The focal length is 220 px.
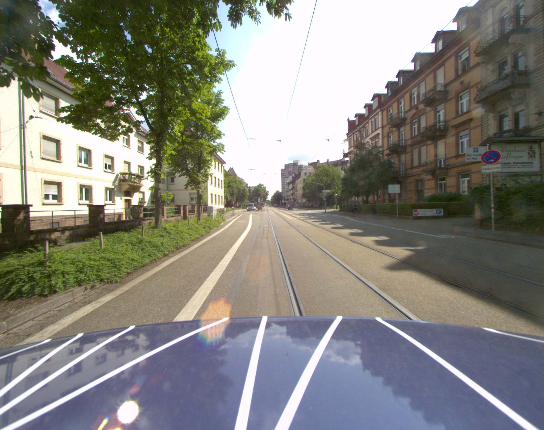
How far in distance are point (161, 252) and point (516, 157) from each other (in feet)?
57.9

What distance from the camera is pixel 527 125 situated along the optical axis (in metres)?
15.0

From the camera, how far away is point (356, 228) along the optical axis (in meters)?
14.5

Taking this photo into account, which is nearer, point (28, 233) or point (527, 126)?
point (28, 233)

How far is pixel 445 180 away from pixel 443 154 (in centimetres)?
382

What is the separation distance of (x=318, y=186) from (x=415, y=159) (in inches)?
1397

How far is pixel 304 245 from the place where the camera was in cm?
913

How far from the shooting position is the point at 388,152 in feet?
104

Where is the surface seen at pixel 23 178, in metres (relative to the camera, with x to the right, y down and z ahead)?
(-14.84, -2.16, 12.63)

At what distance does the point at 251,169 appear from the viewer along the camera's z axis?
43.7 meters

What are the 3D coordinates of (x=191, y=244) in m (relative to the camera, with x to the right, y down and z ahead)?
(-3.57, 1.30, 9.71)

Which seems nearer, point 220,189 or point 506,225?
point 506,225

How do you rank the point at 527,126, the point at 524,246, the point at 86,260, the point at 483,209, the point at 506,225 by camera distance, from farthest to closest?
the point at 527,126 > the point at 483,209 > the point at 506,225 > the point at 524,246 > the point at 86,260

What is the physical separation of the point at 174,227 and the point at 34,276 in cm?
599

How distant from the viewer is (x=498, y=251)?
774 cm

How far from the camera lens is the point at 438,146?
899 inches

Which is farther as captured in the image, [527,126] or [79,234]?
[527,126]

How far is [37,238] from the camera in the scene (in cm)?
799

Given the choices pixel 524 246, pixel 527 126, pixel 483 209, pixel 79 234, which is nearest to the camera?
pixel 524 246

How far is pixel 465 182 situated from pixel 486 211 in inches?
439

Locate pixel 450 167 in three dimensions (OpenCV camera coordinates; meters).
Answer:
(16.92, -4.53, 21.35)

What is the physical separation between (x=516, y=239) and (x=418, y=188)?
1873 cm

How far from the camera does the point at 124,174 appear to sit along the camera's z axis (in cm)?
2090
